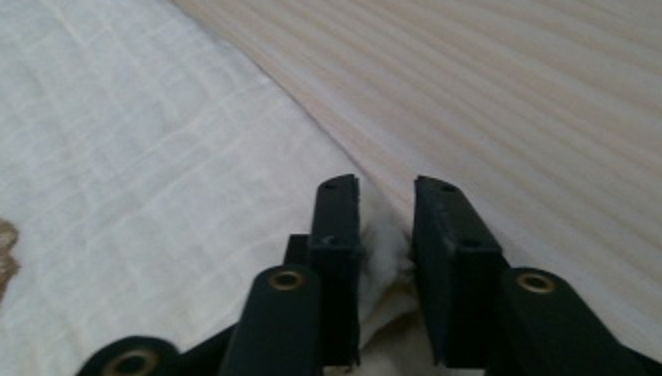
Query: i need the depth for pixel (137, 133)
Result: Around 13.8 centimeters.
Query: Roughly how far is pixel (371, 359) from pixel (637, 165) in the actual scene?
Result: Around 9.1 centimeters.
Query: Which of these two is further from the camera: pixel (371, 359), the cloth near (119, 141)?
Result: The cloth near (119, 141).
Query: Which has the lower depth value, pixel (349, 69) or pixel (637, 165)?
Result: Pixel (637, 165).
